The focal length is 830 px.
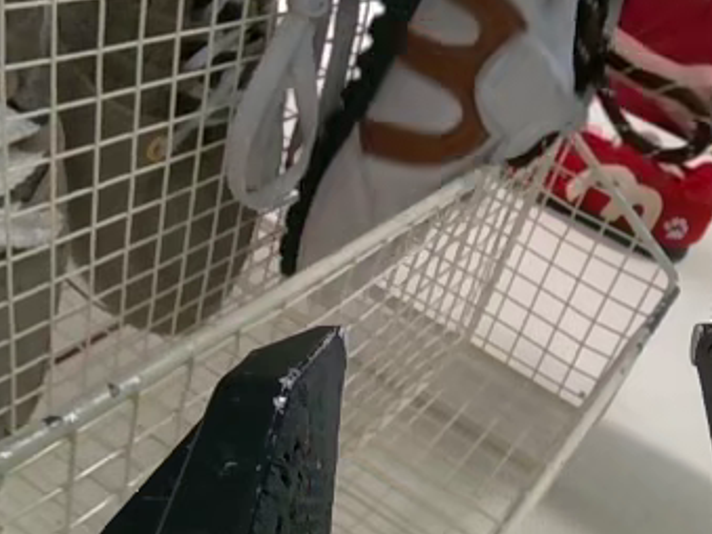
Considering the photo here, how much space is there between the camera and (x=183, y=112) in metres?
0.238

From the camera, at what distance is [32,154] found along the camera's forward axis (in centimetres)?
21.4

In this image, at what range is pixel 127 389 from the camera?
128 mm

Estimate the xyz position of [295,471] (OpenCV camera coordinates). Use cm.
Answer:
(-0.5, 1.8, 7.5)

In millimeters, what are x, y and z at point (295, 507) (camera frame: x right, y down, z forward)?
(-5, 21, 74)

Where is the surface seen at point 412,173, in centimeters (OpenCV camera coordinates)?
(1.7, -2.6, 23.6)

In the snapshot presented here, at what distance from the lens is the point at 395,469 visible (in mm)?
315

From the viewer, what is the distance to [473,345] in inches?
15.14

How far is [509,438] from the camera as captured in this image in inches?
13.48

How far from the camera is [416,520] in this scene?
299 millimetres

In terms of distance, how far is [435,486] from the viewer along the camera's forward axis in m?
0.313

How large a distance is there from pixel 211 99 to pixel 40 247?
0.197 feet

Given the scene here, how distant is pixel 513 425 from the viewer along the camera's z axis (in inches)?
13.74
